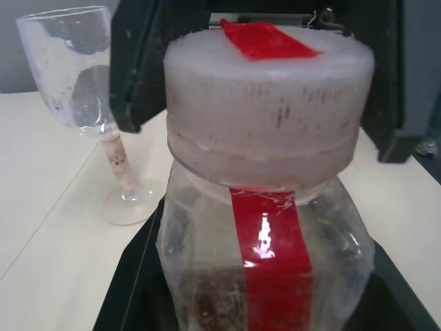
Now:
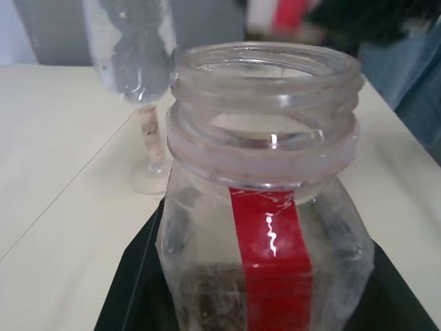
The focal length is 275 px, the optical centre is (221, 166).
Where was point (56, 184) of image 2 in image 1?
[25, 225]
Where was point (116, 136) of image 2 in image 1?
[86, 164]
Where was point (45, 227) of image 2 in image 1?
[14, 277]
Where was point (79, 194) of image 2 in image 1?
[51, 233]
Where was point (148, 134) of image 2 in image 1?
[116, 164]
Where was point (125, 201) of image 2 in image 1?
[100, 236]
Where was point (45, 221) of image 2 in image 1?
[15, 269]
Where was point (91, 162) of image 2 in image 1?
[62, 196]
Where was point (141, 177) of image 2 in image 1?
[116, 207]
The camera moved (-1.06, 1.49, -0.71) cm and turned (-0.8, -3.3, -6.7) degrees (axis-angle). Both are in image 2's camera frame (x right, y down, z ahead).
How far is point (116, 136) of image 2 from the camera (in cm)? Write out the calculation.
Same point in image 1: (86, 164)
Lens distortion: small
With the camera's turn undone = (86, 164) rotated by (0.8, 3.3, 6.7) degrees = (106, 146)
Parallax in x = 106 - 116 = -10 px
Pixels from centre = 106 - 221 = -115 px
Depth = (focal length * move right - pixels from centre * move ahead) / parallax = (275 * (-1.06) - (-115) * (-0.71)) / (-10) = (-291.5 - 81.65) / (-10) = -373.15 / (-10) = 37.3 cm
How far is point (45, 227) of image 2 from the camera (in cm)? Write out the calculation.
Same point in image 1: (14, 277)
Lens distortion: small
With the camera's turn undone = (14, 277) rotated by (0.8, 3.3, 6.7) degrees = (28, 245)
Parallax in y = 245 - 227 = 18 px
Pixels from centre = 245 - 166 = 79 px
Depth = (focal length * move down - pixels from centre * move ahead) / parallax = (275 * 1.49 - 79 * (-0.71)) / 18 = (409.75 - (-56.09)) / 18 = 465.84 / 18 = 25.9 cm
